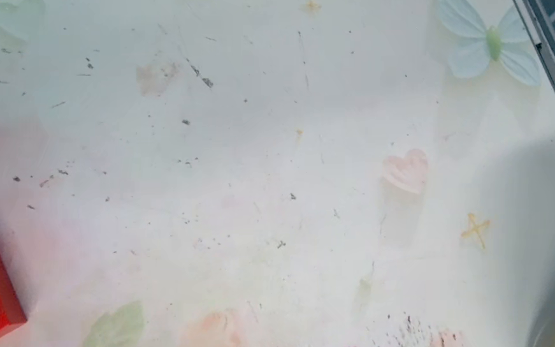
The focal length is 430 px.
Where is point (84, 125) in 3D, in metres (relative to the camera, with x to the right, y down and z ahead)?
(-0.131, -0.032, 0.327)

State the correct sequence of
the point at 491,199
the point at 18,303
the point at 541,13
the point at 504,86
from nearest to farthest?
1. the point at 18,303
2. the point at 491,199
3. the point at 504,86
4. the point at 541,13

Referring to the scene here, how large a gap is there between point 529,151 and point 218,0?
0.283 m

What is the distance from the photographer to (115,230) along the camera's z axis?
1.020 feet

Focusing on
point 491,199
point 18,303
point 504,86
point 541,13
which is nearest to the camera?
point 18,303

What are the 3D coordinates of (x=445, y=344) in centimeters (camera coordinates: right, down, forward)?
(12.1, 11.3, 29.7)

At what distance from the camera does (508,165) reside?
0.328 metres

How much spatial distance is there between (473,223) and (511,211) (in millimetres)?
35

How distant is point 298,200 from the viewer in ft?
1.044

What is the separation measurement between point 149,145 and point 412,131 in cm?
19.8

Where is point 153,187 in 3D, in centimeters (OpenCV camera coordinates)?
(-8.2, 0.8, 31.8)

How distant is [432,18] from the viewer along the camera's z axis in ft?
1.171

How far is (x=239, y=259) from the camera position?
30.8 cm

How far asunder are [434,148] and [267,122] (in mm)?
134

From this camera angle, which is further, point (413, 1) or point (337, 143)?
point (413, 1)

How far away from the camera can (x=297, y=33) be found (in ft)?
1.144

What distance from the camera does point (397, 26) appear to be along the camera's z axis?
35.4cm

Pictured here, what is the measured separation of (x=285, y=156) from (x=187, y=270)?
9.9 centimetres

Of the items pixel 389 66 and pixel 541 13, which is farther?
pixel 541 13

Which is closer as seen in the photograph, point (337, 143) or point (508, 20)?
point (337, 143)

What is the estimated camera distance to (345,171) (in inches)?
12.74

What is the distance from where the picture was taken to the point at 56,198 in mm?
315
